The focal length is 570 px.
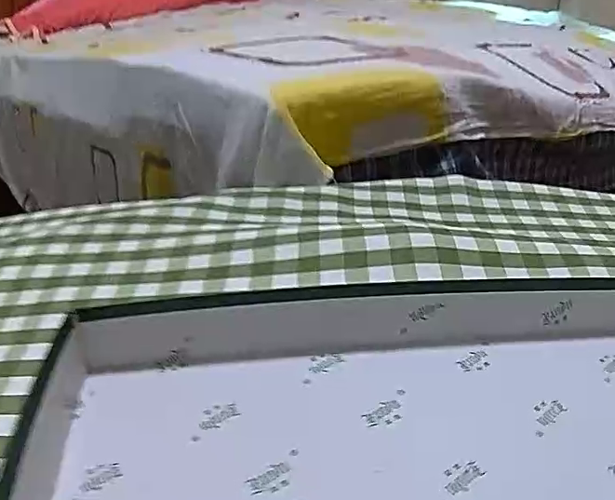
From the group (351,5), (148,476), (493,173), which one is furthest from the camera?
(351,5)

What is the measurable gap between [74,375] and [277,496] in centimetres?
12.1

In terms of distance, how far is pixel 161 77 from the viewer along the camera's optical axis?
650mm

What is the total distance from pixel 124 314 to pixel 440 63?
58.3 cm

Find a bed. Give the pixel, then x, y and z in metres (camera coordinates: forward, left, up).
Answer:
(316, 82), at (0.554, -0.003, 0.166)

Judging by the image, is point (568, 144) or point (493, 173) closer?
point (493, 173)

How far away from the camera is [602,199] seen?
0.51 meters

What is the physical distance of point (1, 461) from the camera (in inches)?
8.90

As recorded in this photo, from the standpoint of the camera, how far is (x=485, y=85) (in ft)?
2.24

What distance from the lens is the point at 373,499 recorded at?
0.655 feet

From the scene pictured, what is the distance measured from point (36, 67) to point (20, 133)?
18.7cm

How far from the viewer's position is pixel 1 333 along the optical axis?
1.037ft

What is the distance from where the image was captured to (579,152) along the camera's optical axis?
0.88 meters

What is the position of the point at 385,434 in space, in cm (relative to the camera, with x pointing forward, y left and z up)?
(22.9, -3.2, -7.6)

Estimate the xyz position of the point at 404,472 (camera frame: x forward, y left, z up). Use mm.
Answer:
(210, -36, -86)

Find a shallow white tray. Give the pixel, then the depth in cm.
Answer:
[363,324], 27.6 cm

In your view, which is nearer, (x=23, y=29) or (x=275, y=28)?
(x=275, y=28)

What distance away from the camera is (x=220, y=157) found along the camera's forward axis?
577mm
